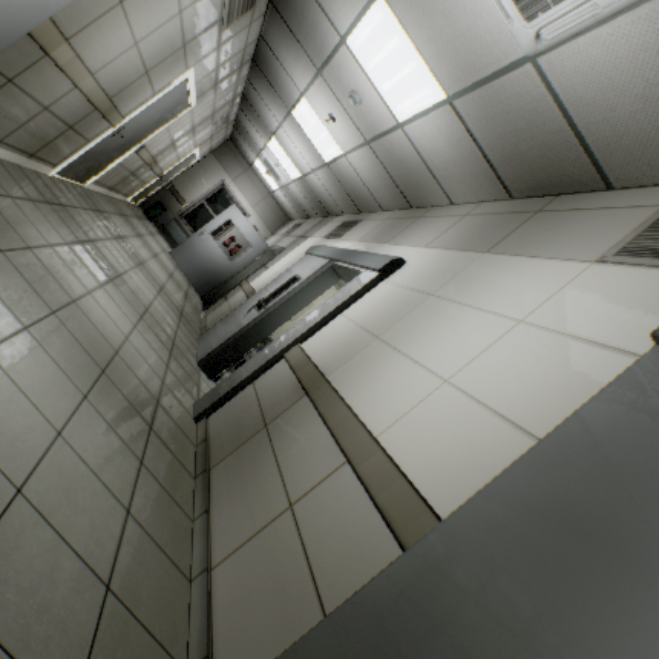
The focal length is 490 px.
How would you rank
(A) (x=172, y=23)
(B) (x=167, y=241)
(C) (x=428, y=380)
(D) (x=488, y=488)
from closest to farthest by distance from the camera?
(D) (x=488, y=488) < (C) (x=428, y=380) < (A) (x=172, y=23) < (B) (x=167, y=241)

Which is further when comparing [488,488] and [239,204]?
[239,204]

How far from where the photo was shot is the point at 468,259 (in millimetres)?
3757

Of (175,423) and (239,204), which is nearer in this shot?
(175,423)

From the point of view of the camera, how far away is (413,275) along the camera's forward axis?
420 centimetres

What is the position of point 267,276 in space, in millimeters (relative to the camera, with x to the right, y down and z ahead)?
(-1134, -981, 8599)

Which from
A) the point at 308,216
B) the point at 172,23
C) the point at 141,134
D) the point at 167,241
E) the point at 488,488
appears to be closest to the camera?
the point at 488,488

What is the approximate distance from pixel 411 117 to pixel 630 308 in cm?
303

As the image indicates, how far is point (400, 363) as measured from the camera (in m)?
3.08

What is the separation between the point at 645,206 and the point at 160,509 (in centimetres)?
313

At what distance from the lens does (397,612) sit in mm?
1652

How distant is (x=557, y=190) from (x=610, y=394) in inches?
90.6

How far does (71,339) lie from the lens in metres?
2.99

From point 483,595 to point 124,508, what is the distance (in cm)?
163

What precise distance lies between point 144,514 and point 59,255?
7.94ft

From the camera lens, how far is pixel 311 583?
2.07 meters

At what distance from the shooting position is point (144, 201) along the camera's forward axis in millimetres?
13398

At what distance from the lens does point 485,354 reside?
263cm

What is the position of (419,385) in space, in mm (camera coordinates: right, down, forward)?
(460, 276, 2765)

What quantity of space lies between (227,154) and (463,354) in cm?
1275

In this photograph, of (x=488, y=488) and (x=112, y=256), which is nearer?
(x=488, y=488)

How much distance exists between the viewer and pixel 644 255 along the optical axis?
2.50 metres

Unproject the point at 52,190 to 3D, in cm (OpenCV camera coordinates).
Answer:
(-313, -157, 505)
